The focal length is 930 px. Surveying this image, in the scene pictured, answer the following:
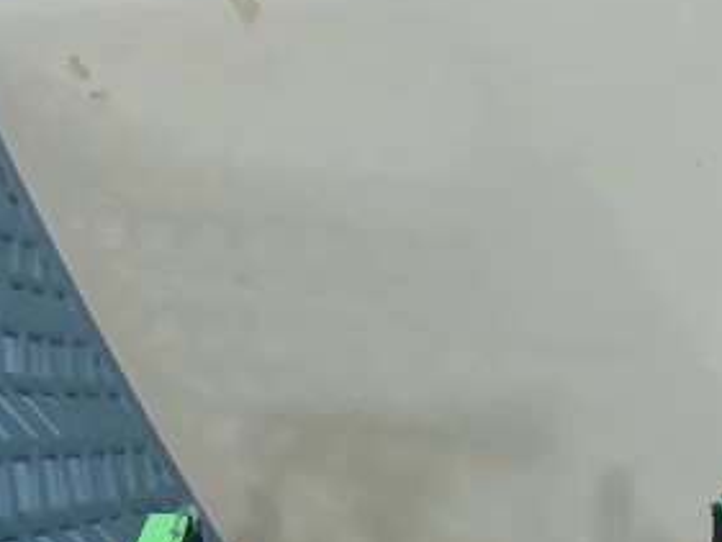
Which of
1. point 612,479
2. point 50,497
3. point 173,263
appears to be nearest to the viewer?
point 50,497

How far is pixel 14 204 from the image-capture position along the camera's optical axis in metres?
0.270

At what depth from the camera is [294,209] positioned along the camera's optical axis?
0.868 ft

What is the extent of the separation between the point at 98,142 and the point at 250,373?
0.285 feet

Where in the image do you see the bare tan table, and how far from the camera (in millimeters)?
(664, 96), 245 millimeters

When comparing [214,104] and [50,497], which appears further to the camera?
[214,104]

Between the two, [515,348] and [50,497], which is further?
[515,348]

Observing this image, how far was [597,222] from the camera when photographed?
24.5 centimetres

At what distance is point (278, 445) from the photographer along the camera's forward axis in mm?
258

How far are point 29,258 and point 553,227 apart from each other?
5.82 inches

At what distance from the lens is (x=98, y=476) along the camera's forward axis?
0.712ft

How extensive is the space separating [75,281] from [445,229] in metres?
0.114

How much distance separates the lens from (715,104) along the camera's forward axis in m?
0.242

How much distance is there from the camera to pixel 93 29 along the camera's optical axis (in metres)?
0.287

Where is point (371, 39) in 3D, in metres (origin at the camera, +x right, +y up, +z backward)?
(0.002, 0.067, -0.265)

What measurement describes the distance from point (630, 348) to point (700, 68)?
0.266ft

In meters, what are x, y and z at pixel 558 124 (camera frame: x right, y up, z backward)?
(0.054, 0.041, -0.251)

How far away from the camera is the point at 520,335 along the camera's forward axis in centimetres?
24.7
